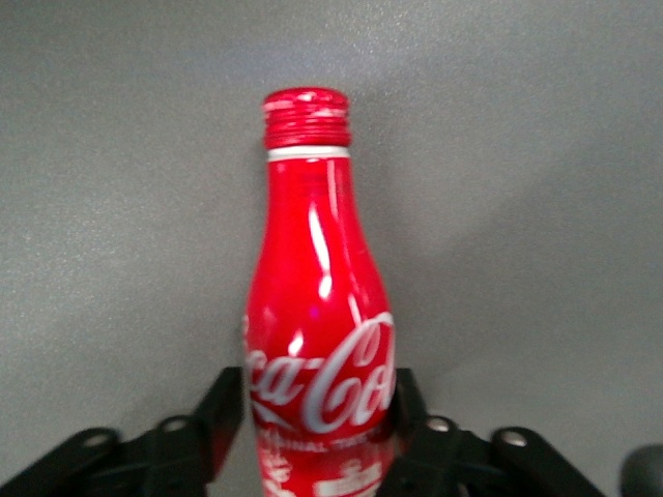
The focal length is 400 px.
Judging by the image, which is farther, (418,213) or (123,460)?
(418,213)

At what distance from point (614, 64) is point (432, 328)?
13.0cm

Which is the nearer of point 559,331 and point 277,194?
point 277,194

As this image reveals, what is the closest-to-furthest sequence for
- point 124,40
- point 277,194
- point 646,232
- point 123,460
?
point 123,460, point 277,194, point 124,40, point 646,232

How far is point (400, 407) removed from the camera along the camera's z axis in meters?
0.122

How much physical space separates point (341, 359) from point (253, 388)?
0.032 metres

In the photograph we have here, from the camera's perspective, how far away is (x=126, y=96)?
14.7 centimetres

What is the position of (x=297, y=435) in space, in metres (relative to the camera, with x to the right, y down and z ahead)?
(-0.012, 0.056, 0.120)

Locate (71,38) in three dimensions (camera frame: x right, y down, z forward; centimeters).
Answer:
(-9.5, -7.6, 14.2)

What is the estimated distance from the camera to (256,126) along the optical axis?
15.2 cm

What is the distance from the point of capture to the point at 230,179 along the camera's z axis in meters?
0.154

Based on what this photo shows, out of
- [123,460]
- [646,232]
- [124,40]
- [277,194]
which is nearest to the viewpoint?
[123,460]

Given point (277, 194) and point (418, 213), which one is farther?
point (418, 213)

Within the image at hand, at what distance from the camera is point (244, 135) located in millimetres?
152

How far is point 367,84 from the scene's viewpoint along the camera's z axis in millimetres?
152

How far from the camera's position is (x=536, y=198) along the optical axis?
0.539 ft

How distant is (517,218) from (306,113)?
100 mm

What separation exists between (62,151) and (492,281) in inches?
6.97

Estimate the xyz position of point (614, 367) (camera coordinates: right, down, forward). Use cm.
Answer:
(12.6, 5.4, 17.9)

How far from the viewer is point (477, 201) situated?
163 millimetres

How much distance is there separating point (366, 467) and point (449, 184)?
4.24 inches

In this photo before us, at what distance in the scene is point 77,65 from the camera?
0.144 metres

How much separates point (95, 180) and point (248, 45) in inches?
3.03
